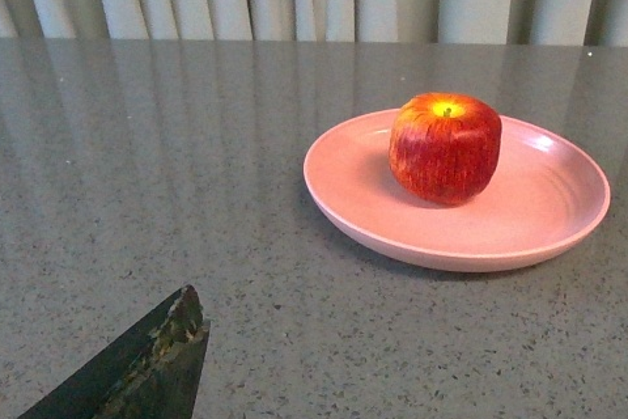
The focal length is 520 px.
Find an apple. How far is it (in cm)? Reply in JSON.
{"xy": [445, 147], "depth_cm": 30.7}
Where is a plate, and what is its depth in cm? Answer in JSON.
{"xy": [542, 208], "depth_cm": 34.1}
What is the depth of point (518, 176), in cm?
37.7
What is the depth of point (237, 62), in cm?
63.8
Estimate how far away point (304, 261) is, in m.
0.301
